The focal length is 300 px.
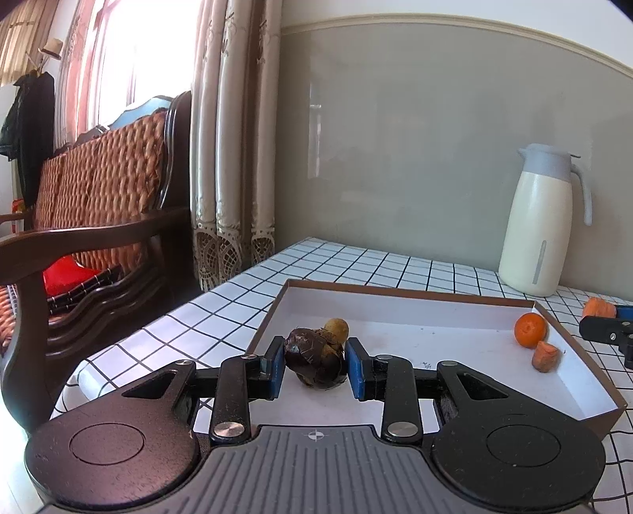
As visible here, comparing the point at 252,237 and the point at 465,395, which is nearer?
the point at 465,395

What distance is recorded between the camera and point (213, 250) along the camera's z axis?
0.667 metres

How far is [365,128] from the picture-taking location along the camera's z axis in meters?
0.594

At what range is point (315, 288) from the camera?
0.346 metres

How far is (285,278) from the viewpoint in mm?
476

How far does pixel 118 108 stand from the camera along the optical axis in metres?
1.062

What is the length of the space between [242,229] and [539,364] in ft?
2.060

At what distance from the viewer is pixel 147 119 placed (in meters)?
0.680

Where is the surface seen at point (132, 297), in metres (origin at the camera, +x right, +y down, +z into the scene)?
(-0.450, 0.060, 0.627)

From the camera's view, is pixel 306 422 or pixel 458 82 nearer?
pixel 306 422

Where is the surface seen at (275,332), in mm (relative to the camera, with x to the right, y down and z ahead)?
(-40, 58, 286)

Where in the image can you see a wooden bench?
(91, 221)

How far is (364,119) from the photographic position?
58.8cm

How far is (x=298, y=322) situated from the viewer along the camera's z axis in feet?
1.112

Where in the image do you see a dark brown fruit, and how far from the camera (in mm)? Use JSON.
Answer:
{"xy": [314, 358], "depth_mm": 134}

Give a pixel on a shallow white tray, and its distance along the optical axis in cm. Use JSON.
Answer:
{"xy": [415, 295], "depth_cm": 33.5}

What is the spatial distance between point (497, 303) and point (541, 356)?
95 millimetres

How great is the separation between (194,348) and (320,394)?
14.4 cm

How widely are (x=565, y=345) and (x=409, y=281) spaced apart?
285 millimetres

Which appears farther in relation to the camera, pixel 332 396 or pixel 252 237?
pixel 252 237

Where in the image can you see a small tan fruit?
(336, 328)
